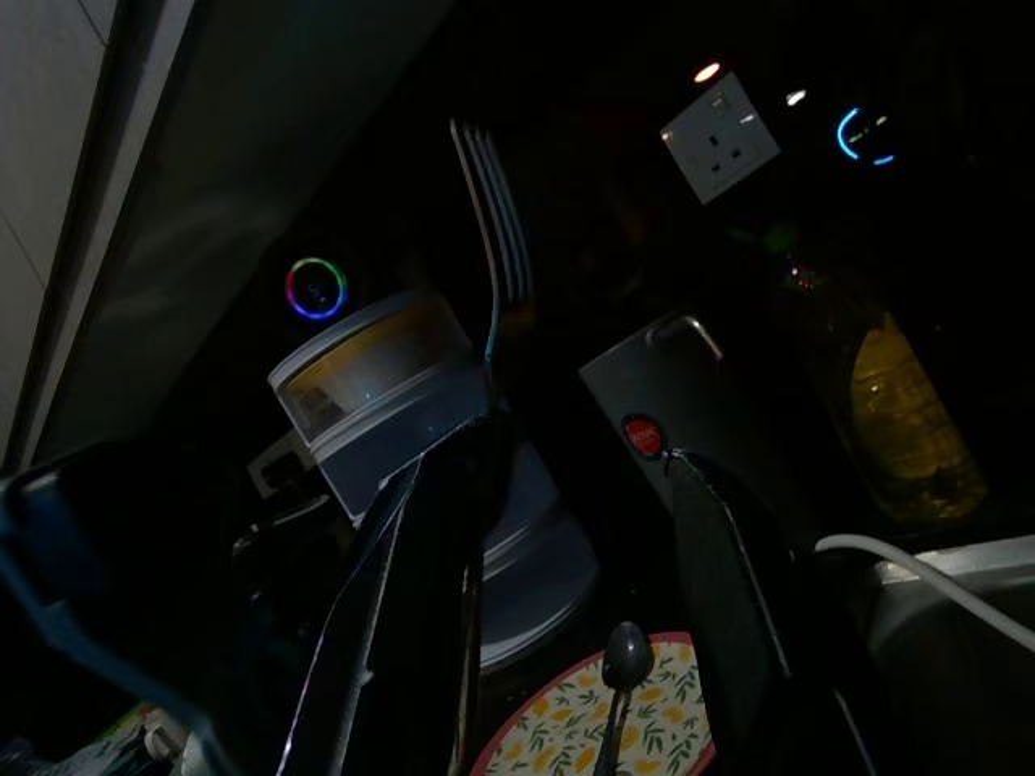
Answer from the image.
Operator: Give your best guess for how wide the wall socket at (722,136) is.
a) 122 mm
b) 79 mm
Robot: b
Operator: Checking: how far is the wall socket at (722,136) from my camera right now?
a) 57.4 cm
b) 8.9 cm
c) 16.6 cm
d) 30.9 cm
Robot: a
